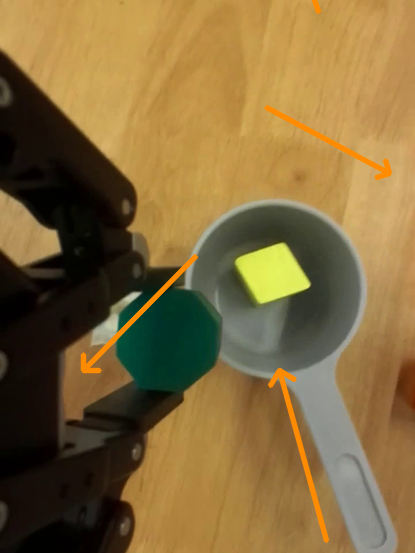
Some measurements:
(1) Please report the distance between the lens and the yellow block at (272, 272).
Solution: roughly 22.6 cm
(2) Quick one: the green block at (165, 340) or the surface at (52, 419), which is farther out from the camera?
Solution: the green block at (165, 340)
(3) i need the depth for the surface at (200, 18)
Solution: roughly 29.2 cm
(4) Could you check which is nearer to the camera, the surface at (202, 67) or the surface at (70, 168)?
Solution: the surface at (70, 168)
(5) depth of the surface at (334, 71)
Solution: roughly 28.0 cm
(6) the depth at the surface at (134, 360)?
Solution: roughly 15.7 cm
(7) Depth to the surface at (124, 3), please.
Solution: roughly 29.7 cm
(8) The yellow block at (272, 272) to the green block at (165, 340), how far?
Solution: roughly 8.9 cm
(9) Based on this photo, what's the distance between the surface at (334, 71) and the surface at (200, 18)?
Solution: roughly 10.1 cm
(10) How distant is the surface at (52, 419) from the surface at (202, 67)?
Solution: roughly 26.2 cm
